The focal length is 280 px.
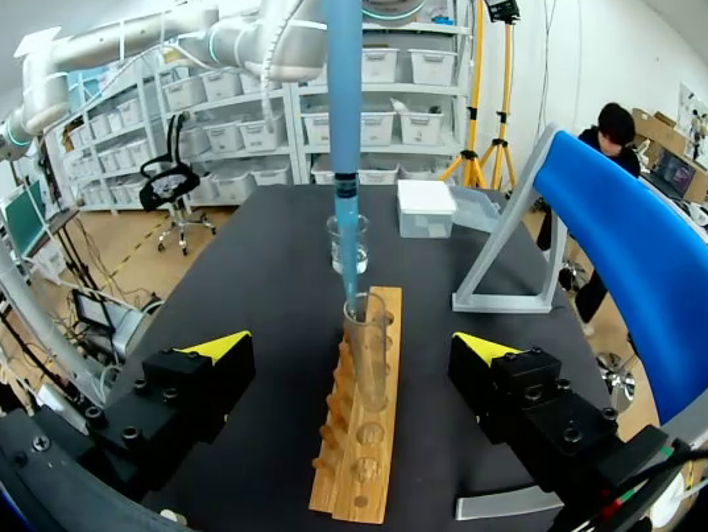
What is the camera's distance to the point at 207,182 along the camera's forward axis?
2.017 meters

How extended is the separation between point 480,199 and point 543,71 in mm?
2153

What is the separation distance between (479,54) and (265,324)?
169.6 centimetres

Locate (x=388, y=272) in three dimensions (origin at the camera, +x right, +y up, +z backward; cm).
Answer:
(5.6, -1.1, -45.4)

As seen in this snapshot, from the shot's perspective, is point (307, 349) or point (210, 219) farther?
point (210, 219)

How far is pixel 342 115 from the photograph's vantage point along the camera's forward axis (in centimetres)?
7.6

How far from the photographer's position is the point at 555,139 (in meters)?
0.202

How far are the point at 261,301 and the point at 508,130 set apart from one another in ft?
7.892

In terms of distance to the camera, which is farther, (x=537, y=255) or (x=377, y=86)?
(x=377, y=86)

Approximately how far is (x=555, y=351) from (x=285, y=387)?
36.2cm

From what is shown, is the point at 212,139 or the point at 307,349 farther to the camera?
the point at 212,139

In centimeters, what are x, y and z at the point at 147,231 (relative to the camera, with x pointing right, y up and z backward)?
(-192.3, 26.6, -205.0)

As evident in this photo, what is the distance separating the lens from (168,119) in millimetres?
1684

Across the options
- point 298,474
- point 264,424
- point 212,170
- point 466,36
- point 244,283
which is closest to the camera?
point 298,474

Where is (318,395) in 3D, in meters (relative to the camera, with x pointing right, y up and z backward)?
(-0.041, -0.151, -0.298)

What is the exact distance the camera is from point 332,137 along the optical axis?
83mm

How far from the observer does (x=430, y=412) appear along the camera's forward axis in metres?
0.272

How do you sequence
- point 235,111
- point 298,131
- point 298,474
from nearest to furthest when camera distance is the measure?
point 298,474, point 298,131, point 235,111

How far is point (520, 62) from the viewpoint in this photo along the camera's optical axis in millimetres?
1498

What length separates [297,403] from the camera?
290mm

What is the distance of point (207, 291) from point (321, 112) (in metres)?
1.602

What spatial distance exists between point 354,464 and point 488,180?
2.426 m

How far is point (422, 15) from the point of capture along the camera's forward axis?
1.411 m
